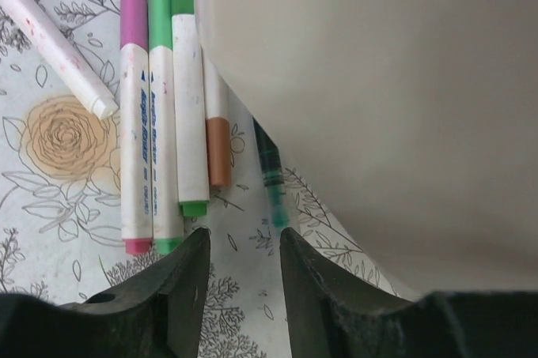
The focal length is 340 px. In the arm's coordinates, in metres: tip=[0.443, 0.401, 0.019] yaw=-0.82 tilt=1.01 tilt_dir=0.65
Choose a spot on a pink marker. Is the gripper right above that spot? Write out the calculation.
Pink marker: at (134, 82)
Where the gripper would land: (240, 235)
Gap right in the image ≈ -0.048 m
Gap up in the image ≈ 0.067 m
Image right, in the arm's axes = (cos(yaw), sin(yaw)) = (cos(-0.82), sin(-0.82)) = (0.682, -0.731)
Image up, in the arm's axes = (-sin(yaw), cos(yaw)) = (0.731, 0.682)
Move = gap right · image right + gap up · image up = -0.048 · (0.682, -0.731) + 0.067 · (0.731, 0.682) = (0.016, 0.081) m
Goal = tip + move = (0.443, 0.401) + (0.016, 0.081) = (0.459, 0.482) m
Length of the move = √(0.016² + 0.081²) = 0.083 m
Lined up (within 0.02 m)? 0.083 ≥ 0.02, so no
